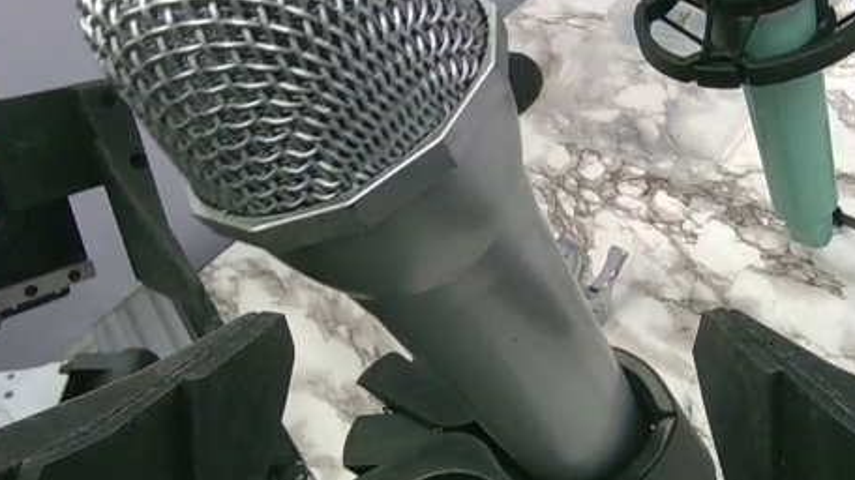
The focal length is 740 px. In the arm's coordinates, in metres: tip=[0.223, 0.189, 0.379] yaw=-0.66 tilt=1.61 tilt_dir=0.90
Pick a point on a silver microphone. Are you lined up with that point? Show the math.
Silver microphone: pixel (360, 186)
Spot straight below the gripper: (492, 326)
Gap right in the picture ≈ 0.003 m
Gap up in the picture ≈ -0.014 m, after correcting for the viewing angle (in raw pixels, the point is above the landing spot)
Picture right, in the arm's axes = (cos(yaw), sin(yaw)) = (cos(-0.66), sin(-0.66)) = (0.790, -0.613)
Picture up, in the arm's axes = (-sin(yaw), cos(yaw)) = (0.613, 0.790)
Move = gap right × picture right + gap up × picture up = 0.003 × (0.790, -0.613) + (-0.014) × (0.613, 0.790) = (-0.006, -0.013) m
Target = tip + move = (0.223, 0.189) + (-0.006, -0.013) = (0.217, 0.176) m
Distance to move = √((-0.006)² + (-0.013)²) = 0.014 m
Lined up (within 0.02 m)? 0.014 < 0.02, so yes
